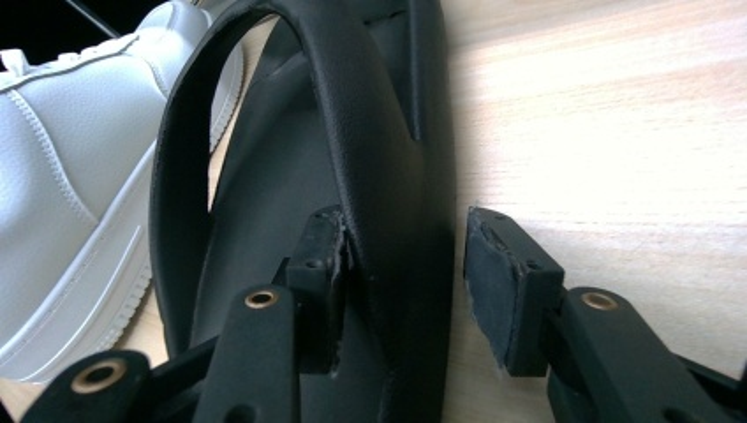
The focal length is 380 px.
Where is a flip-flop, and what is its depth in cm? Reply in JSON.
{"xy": [340, 138], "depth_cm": 8.3}
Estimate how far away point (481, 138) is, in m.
0.135
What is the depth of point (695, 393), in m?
0.047
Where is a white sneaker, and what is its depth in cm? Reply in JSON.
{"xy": [83, 101], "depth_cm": 19.6}
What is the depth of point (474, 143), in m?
0.135
